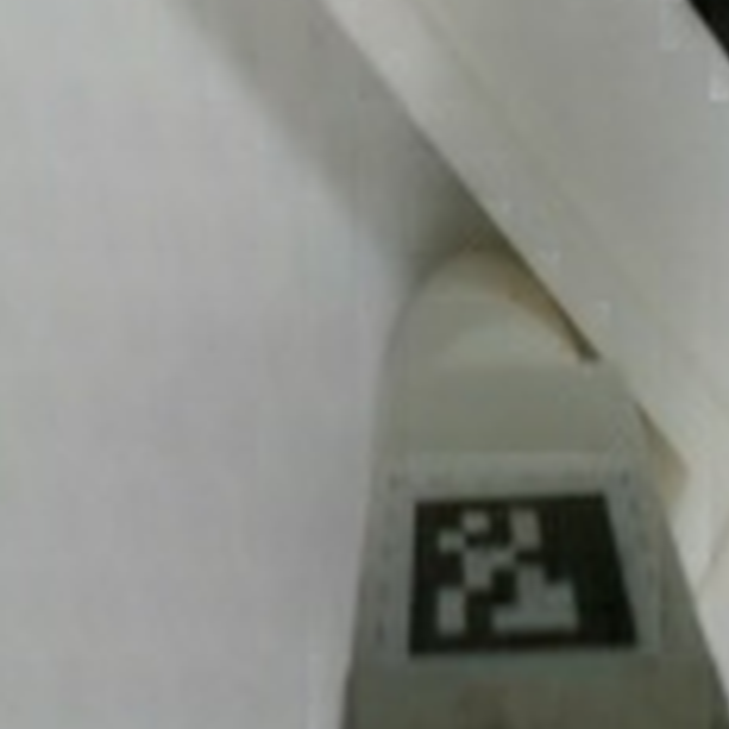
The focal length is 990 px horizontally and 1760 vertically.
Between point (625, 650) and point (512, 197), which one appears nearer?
point (625, 650)

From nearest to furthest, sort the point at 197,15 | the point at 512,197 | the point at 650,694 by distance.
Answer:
the point at 650,694 → the point at 512,197 → the point at 197,15

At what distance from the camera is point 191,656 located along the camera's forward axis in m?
0.17

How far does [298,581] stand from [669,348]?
66mm

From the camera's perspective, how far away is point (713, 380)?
5.21 inches

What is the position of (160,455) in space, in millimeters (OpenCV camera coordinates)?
(-33, 8, 164)

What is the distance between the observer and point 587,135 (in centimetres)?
12.8

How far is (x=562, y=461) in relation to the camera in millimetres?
99

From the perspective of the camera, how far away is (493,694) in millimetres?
74

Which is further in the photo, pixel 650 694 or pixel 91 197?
pixel 91 197

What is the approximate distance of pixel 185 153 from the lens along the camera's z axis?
0.512 feet

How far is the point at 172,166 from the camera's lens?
15.6 cm

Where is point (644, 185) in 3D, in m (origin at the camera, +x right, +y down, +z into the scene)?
(0.037, -0.013, 0.129)

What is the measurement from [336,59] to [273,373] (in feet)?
0.10

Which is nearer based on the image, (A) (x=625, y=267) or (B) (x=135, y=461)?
(A) (x=625, y=267)

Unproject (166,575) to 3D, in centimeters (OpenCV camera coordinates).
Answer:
(-3.2, 1.9, 16.7)

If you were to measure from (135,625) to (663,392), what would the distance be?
8.9cm

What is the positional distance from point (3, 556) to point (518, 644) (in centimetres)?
11.3

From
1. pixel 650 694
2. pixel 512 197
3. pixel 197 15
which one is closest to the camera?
pixel 650 694

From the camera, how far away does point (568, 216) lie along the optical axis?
130mm

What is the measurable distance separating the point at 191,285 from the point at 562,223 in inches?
2.39

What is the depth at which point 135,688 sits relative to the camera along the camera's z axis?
170 mm
